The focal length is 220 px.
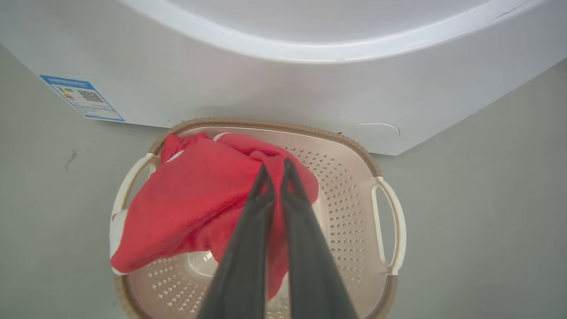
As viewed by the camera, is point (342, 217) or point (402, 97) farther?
point (342, 217)

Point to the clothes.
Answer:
(190, 199)

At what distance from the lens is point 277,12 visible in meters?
0.209

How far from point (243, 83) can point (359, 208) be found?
0.793 ft

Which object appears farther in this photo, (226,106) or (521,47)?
(226,106)

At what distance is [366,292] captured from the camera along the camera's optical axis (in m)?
0.259

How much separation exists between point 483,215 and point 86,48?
765 mm

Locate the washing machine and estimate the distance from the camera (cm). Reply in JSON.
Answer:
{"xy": [283, 88], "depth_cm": 27.9}

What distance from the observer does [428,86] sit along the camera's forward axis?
0.258m

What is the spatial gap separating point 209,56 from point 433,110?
0.989 ft

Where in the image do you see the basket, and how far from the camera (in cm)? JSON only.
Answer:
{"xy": [354, 145], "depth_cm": 30.8}

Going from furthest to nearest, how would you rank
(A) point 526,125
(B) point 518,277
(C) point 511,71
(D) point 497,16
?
(A) point 526,125, (B) point 518,277, (C) point 511,71, (D) point 497,16

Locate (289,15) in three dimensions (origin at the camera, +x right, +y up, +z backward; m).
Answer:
(0.007, 0.134, -0.211)

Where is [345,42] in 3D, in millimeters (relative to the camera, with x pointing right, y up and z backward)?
(67, 117, -231)

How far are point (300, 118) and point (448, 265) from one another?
42.0 cm

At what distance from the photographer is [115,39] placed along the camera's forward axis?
22.4cm

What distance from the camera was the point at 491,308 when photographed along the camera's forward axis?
0.401m

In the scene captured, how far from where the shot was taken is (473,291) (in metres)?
0.410

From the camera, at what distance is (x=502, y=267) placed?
43.7cm

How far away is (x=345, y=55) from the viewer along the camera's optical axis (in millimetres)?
235
